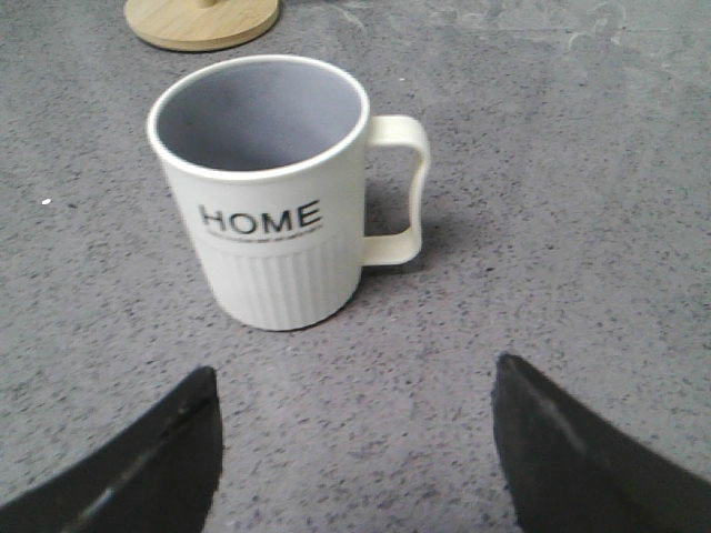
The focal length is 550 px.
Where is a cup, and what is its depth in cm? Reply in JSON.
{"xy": [260, 139], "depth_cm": 25.8}
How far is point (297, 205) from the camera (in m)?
0.196
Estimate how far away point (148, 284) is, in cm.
27.5
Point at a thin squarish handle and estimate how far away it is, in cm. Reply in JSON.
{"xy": [393, 130], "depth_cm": 21.7}
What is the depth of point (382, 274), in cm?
27.7
